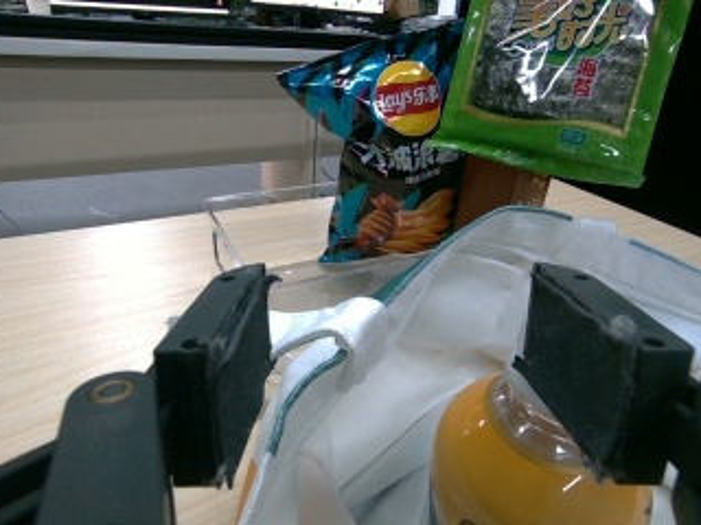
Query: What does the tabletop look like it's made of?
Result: It seems to be made of light-coloured wood or a wood-look laminate.
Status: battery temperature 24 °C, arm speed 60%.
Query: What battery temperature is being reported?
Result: The battery temperature is reported as 24 °C.
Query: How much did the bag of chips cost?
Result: Can't tell from the photo.
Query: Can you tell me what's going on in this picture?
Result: Two black gripper fingers are held over an open white bag with an orange bottle inside, with snack packets standing behind it on a table.
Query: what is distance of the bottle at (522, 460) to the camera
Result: 4.8 inches
